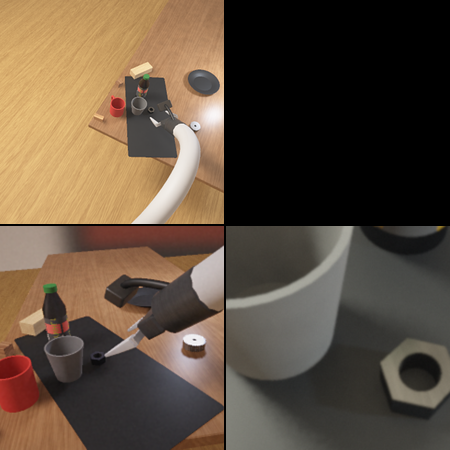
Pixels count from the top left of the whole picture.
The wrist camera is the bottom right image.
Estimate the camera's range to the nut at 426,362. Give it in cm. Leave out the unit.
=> 19.3
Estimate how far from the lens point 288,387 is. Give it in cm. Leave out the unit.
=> 20.0
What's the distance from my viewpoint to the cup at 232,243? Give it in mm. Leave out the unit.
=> 205
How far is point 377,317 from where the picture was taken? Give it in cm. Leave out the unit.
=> 21.8
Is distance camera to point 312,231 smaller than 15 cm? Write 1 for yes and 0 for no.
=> 0
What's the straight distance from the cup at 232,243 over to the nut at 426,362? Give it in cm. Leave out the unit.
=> 10.4
